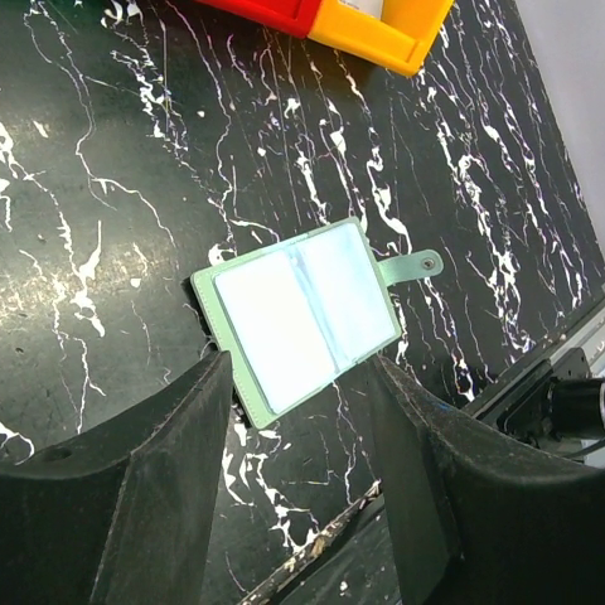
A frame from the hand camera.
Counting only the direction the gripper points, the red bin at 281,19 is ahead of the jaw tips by 291 mm.
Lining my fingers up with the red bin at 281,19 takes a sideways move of 15 mm to the left.
